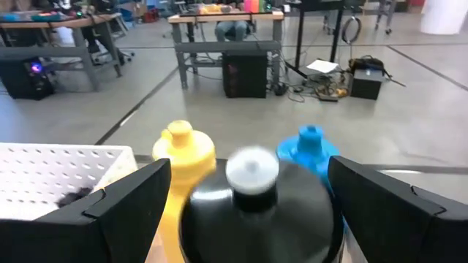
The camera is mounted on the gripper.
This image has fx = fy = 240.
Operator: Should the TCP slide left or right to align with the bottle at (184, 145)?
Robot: left
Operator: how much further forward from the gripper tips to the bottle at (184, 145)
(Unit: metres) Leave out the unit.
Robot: 0.067
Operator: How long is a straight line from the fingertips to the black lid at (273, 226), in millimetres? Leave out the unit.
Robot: 29
